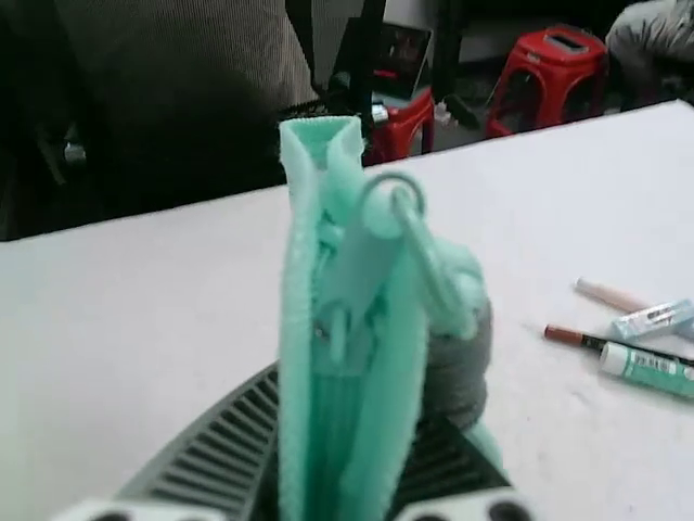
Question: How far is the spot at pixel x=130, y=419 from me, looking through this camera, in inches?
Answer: 13 inches.

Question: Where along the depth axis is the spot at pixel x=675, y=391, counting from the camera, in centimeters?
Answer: 33 centimeters.

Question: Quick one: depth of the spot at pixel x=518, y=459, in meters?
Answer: 0.30 meters.

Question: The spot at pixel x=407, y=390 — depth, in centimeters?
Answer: 8 centimeters.

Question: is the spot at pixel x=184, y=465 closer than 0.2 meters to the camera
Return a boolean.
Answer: True

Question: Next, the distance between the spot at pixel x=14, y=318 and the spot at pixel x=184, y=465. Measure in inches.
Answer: 15 inches.

